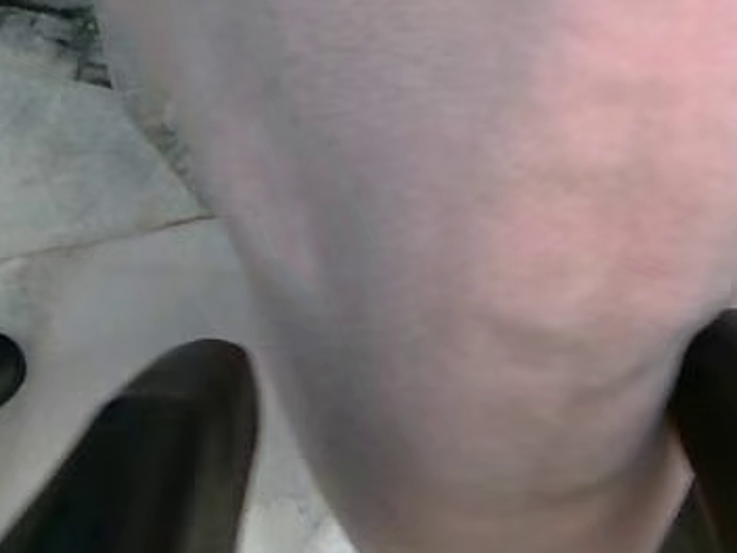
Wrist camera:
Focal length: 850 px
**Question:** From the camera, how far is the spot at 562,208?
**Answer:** ~71 mm.

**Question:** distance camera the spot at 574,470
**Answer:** ~86 mm.

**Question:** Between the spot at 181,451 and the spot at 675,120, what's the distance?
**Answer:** ~48 mm.

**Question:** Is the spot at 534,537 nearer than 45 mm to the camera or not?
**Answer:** No.

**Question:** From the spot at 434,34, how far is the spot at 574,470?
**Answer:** ~45 mm.

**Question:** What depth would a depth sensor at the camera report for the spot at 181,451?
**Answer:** ~69 mm.

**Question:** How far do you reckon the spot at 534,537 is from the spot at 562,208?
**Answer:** ~41 mm.

